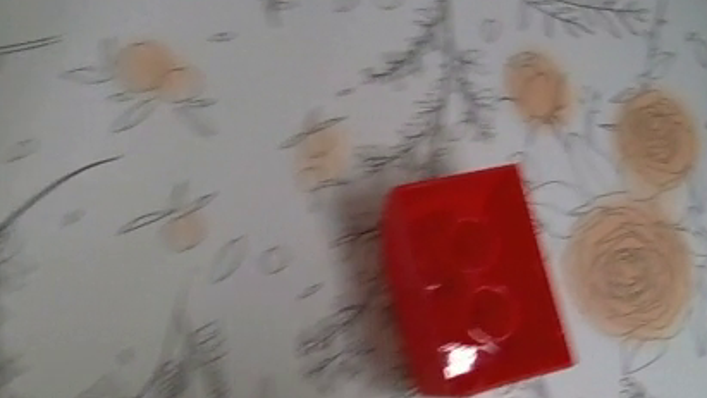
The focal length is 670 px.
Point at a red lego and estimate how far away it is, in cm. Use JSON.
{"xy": [479, 319], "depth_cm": 14.8}
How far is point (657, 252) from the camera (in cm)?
18.6
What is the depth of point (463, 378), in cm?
14.5
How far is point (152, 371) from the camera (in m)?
0.15
